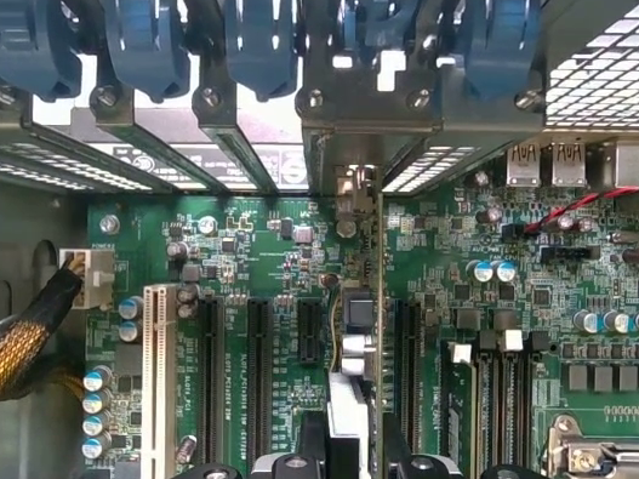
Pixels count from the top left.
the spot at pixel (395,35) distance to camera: 87 mm
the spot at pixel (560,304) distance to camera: 202 mm
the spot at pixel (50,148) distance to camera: 114 mm
